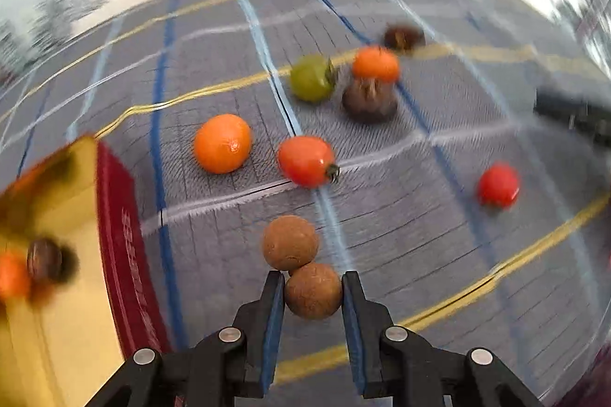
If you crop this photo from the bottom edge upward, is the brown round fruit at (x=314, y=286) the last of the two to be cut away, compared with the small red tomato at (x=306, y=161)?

no

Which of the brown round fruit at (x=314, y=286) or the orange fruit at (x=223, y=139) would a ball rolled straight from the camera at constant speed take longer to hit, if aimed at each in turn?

the orange fruit

